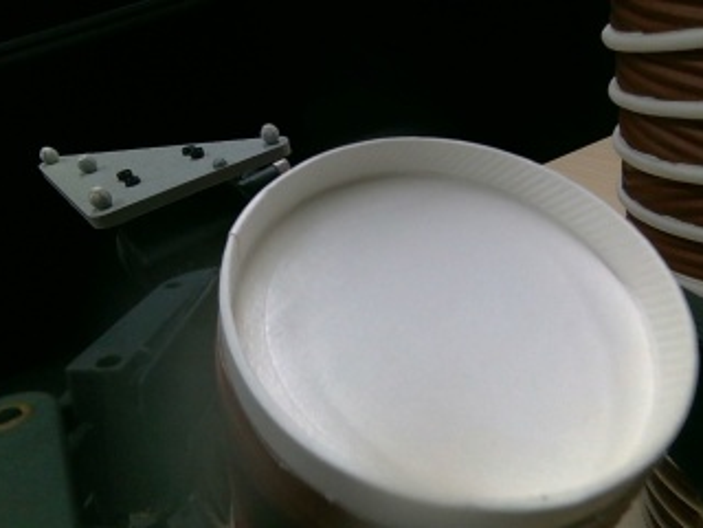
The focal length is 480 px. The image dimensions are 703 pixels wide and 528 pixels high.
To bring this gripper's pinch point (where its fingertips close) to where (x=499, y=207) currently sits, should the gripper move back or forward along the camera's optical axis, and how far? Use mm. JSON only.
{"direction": "back", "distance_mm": 25}

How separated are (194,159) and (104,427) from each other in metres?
0.118

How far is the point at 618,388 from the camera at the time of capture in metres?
0.067

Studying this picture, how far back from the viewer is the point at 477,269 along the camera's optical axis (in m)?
0.079

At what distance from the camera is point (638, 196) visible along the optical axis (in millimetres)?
127

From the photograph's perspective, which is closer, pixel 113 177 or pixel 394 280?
pixel 394 280

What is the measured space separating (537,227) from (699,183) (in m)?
0.051

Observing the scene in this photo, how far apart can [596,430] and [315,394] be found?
39 mm

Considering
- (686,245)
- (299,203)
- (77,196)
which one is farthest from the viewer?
(77,196)

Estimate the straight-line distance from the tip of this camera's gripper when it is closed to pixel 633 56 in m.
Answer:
0.080

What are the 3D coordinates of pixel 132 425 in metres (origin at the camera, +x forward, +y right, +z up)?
(0.065, -0.029, -0.022)

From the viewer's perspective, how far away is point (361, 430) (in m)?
0.063

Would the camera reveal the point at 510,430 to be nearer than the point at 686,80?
Yes

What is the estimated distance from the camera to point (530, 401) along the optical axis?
0.217 feet

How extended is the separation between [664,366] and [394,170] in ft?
0.178

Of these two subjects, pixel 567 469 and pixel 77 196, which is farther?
pixel 77 196

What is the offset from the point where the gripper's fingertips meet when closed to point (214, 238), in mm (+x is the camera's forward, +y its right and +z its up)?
(54, -60, 15)

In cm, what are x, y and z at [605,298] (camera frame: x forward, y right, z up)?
(7.7, 4.2, -0.6)

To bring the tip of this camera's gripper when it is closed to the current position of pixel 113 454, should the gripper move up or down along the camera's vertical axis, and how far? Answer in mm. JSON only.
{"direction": "down", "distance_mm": 20}

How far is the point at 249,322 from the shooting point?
7.1cm

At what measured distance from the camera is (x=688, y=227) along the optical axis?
0.362 ft

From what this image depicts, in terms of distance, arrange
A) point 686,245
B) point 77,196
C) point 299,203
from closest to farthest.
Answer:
point 299,203
point 686,245
point 77,196

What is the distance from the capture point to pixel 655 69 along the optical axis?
0.346 feet

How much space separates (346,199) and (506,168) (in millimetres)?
31

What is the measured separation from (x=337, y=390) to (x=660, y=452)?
0.041 meters

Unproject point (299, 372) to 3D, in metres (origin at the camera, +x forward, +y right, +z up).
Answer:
(0.068, -0.007, -0.015)

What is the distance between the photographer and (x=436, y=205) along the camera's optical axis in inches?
3.43
